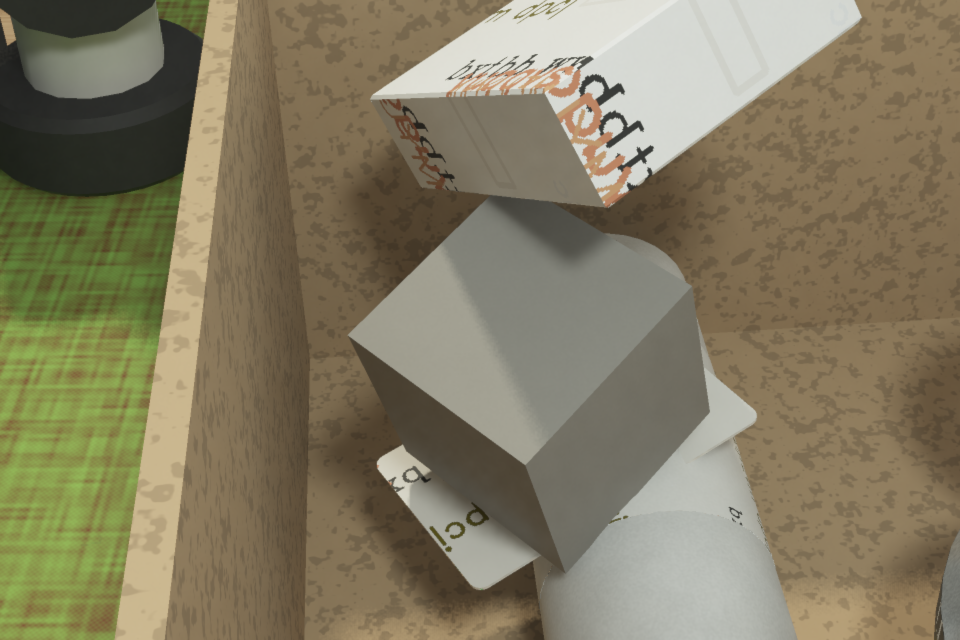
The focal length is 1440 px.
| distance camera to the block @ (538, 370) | 31.1cm. |
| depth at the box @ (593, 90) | 28.3cm. |
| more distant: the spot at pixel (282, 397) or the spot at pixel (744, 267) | The spot at pixel (744, 267). |
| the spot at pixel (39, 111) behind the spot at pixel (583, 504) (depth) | 22.2cm. |
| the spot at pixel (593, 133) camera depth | 28.4cm. |
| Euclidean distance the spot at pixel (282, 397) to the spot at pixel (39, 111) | 23.7cm. |
